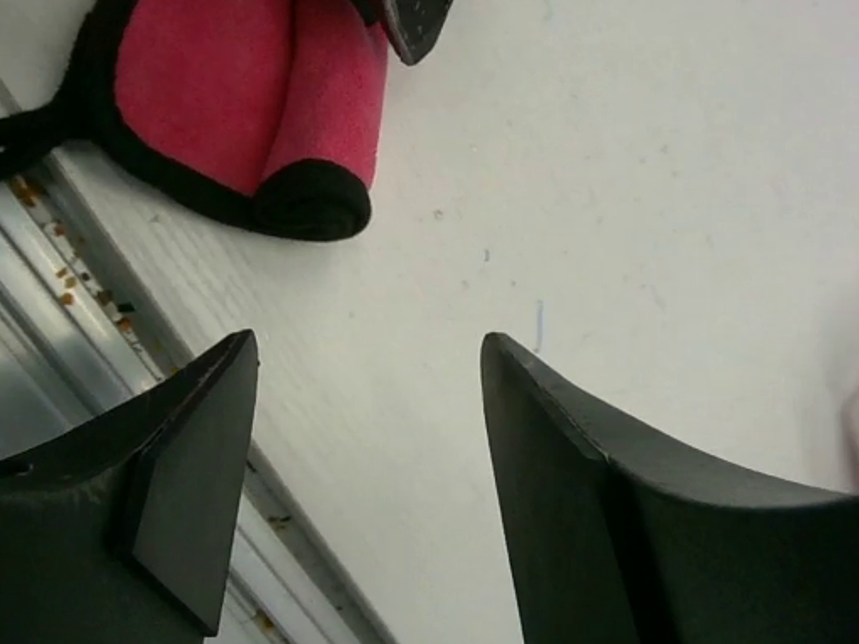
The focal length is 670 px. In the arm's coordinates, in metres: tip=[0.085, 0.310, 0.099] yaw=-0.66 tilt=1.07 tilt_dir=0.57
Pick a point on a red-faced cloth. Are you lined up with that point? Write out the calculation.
Red-faced cloth: at (228, 75)
Where the gripper would land, going straight down: (229, 344)
Error right in the picture ≈ -0.010 m
Error up in the picture ≈ 0.086 m
Picture right, in the arm's axes = (cos(yaw), sin(yaw)) = (cos(-0.66), sin(-0.66)) = (0.790, -0.613)
Picture up, in the arm's axes = (-sin(yaw), cos(yaw)) = (0.613, 0.790)
Move = error right * picture right + error up * picture up = -0.010 * (0.790, -0.613) + 0.086 * (0.613, 0.790) = (0.045, 0.074) m
Target = tip + move = (0.085, 0.310) + (0.045, 0.074) = (0.130, 0.384) m
Distance to move = sqrt(0.045^2 + 0.074^2) = 0.087 m
Lined up (within 0.02 m)? 0.087 >= 0.02, so no
